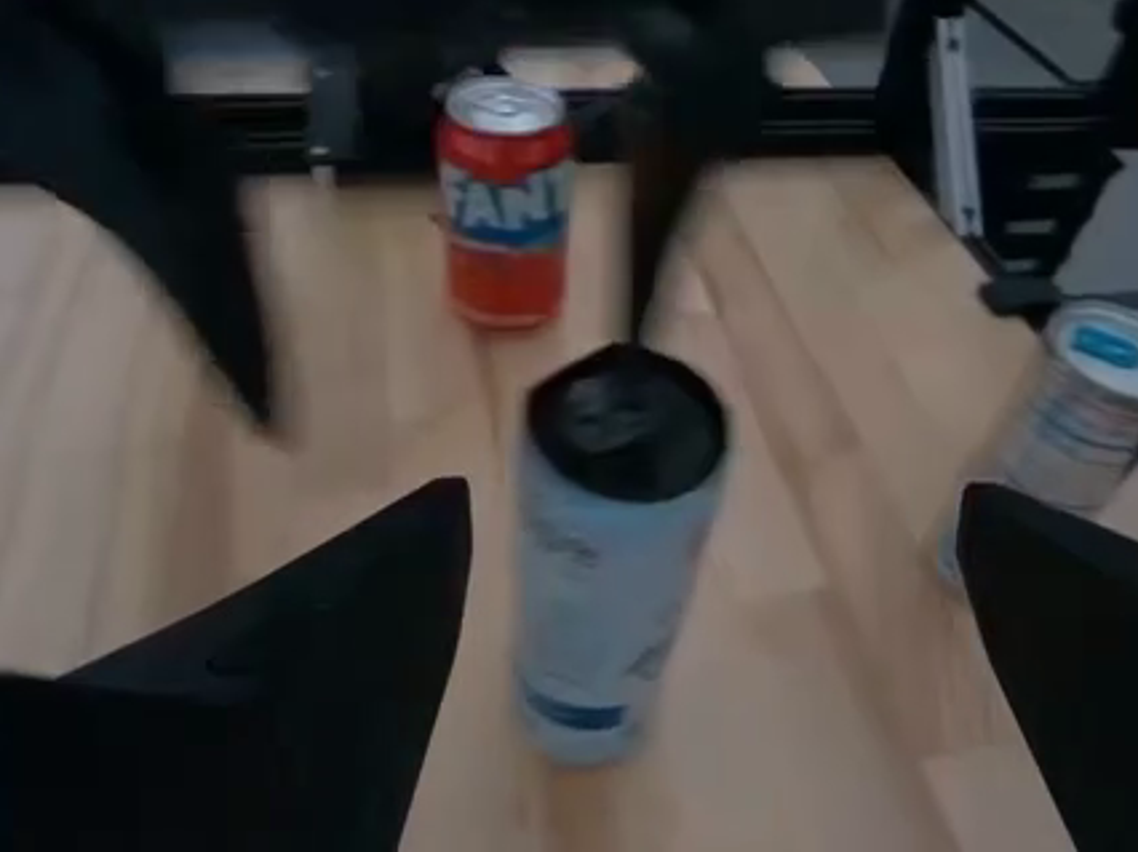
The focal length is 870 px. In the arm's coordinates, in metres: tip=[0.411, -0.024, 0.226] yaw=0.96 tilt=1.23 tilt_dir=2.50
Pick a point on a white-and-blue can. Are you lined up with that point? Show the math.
White-and-blue can: at (621, 455)
Spot straight below the gripper: below the image
Gap right in the image ≈ -0.014 m
Gap up in the image ≈ 0.078 m
Image right, in the arm's axes = (cos(yaw), sin(yaw)) = (cos(0.96), sin(0.96)) = (0.574, 0.819)
Image up, in the arm's axes = (-sin(yaw), cos(yaw)) = (-0.819, 0.574)
Move = gap right × image right + gap up × image up = -0.014 × (0.574, 0.819) + 0.078 × (-0.819, 0.574) = (-0.072, 0.033) m
Target = tip + move = (0.411, -0.024) + (-0.072, 0.033) = (0.339, 0.009) m
Distance to move = √((-0.072)² + 0.033²) = 0.079 m
Lined up (within 0.02 m)? 0.079 ≥ 0.02, so no
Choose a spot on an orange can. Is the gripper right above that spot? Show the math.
Orange can: at (503, 140)
Spot straight below the gripper: below the image
Gap right in the image ≈ -0.075 m
Gap up in the image ≈ 0.298 m
Image right, in the arm's axes = (cos(yaw), sin(yaw)) = (cos(0.96), sin(0.96)) = (0.574, 0.819)
Image up, in the arm's axes = (-sin(yaw), cos(yaw)) = (-0.819, 0.574)
Move = gap right × image right + gap up × image up = -0.075 × (0.574, 0.819) + 0.298 × (-0.819, 0.574) = (-0.287, 0.110) m
Target = tip + move = (0.411, -0.024) + (-0.287, 0.110) = (0.124, 0.086) m
Distance to move = √((-0.287)² + 0.110²) = 0.307 m
Lined up (within 0.02 m)? 0.307 ≥ 0.02, so no
